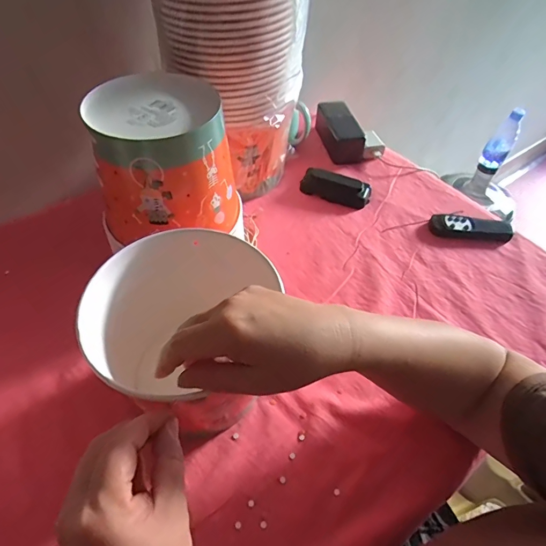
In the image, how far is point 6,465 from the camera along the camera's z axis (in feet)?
1.182

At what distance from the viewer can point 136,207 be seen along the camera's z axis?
38.8 cm

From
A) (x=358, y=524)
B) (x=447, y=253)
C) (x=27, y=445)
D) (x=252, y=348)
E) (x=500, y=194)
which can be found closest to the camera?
(x=252, y=348)

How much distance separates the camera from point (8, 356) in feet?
1.418

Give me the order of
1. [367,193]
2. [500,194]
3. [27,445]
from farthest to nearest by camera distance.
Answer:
[500,194], [367,193], [27,445]

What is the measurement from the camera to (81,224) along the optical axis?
51.0 centimetres

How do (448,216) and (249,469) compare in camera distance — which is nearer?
(249,469)

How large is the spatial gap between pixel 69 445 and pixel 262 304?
0.255 m

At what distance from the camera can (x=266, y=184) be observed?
61.0cm

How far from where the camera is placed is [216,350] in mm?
250

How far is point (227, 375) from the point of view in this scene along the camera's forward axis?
0.257m

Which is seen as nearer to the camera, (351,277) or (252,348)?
(252,348)

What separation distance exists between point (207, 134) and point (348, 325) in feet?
0.737

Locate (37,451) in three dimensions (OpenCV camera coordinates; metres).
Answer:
(-0.219, 0.166, 0.368)

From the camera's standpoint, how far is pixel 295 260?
0.537 meters

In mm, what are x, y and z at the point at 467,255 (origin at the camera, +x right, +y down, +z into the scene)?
(275, -25, 558)

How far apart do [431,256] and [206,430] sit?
37.6cm

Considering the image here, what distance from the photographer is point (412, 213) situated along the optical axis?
24.10 inches

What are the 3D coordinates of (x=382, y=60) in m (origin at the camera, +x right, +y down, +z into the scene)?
(0.327, -0.632, 1.181)

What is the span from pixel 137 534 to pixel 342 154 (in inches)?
24.21

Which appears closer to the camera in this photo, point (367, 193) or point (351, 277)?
point (351, 277)

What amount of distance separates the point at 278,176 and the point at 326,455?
413mm

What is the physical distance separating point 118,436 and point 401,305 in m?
0.365
